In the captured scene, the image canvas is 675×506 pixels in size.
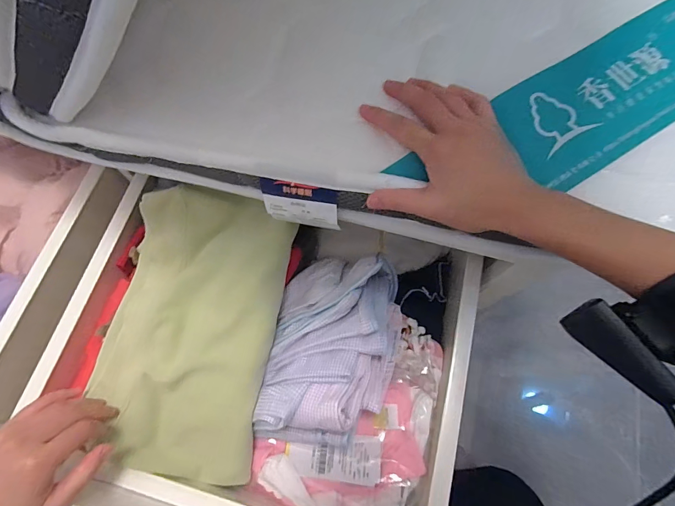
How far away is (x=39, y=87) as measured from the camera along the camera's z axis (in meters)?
0.276

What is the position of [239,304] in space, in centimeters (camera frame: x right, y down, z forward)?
(-10.5, 5.5, 38.4)

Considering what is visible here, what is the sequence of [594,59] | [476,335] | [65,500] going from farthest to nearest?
[476,335] > [594,59] > [65,500]

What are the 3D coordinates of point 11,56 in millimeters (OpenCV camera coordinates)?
(-229, -138, 251)

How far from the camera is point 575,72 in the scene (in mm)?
328

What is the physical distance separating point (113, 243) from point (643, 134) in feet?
1.811

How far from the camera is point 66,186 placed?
1.626 ft

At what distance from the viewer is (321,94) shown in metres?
0.333

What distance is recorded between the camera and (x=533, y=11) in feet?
1.182

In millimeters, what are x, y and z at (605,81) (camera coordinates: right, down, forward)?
(233, -150, 324)

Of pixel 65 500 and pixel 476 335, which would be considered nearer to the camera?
pixel 65 500

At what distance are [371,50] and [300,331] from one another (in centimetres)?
29.7

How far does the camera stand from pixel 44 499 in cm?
28.0

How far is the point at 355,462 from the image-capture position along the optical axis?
0.392 meters

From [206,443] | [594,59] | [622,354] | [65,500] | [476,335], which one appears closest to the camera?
[622,354]

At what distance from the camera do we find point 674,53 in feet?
1.099

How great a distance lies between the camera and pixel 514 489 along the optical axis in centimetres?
52.5

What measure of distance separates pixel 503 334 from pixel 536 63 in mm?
552

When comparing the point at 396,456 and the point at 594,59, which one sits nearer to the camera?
the point at 594,59

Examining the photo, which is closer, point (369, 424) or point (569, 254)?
point (569, 254)

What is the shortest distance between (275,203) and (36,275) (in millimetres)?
317

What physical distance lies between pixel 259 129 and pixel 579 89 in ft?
0.921

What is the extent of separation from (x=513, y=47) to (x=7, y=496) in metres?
0.555
